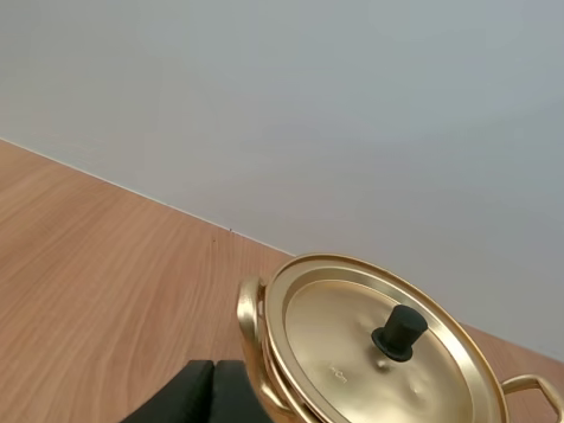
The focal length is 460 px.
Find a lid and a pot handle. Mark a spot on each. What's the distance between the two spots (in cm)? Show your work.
Lid: at (370, 353), depth ≈ 26.5 cm
Pot handle: at (251, 288), depth ≈ 26.7 cm
Offset in the image plane ≈ 7.8 cm
Depth offset = 26.7 - 26.5 = 0.2 cm
Distance = √(offset in the image plane² + depth offset²) = √(7.8² + 0.2²) = 7.8 cm
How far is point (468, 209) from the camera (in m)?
0.463
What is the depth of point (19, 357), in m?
0.267
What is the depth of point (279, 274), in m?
0.290
